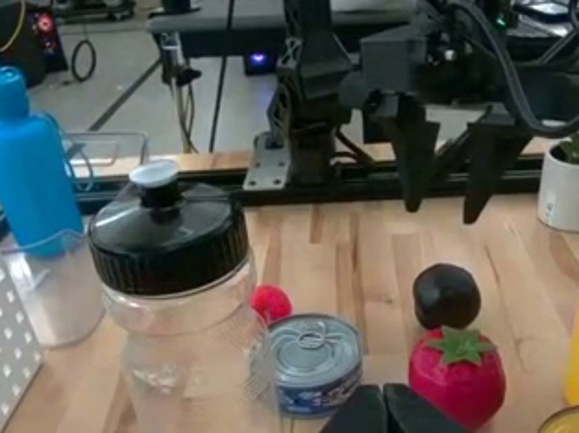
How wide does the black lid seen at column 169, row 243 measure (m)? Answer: Roughly 0.063 meters.
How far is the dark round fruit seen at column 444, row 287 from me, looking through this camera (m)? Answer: Roughly 0.476 meters.
